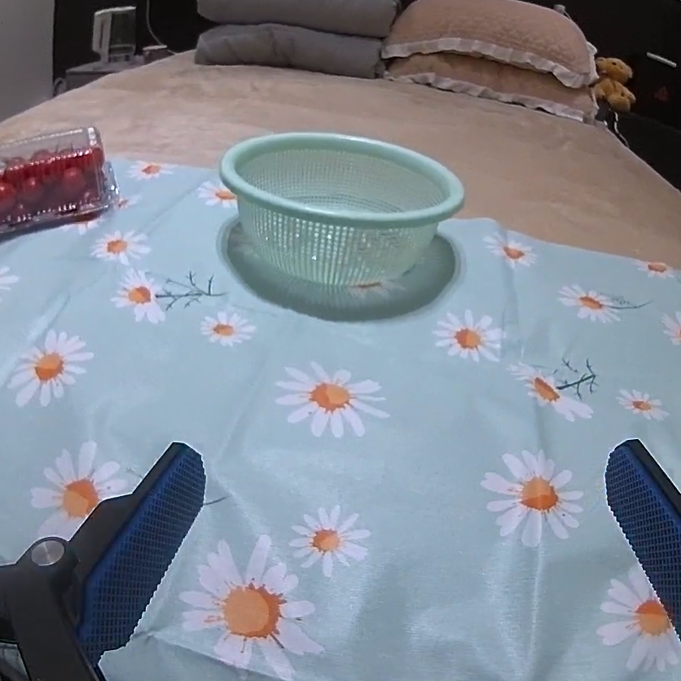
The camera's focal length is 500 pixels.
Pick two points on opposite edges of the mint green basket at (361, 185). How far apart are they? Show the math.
Actual span ≈ 14.9 cm
Edge pixels: (235, 195), (438, 224)
Span in pixels = √((438 − 235)² + (224 − 195)²) = 205 px
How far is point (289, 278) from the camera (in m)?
0.396
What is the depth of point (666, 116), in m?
1.717
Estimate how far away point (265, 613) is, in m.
0.186
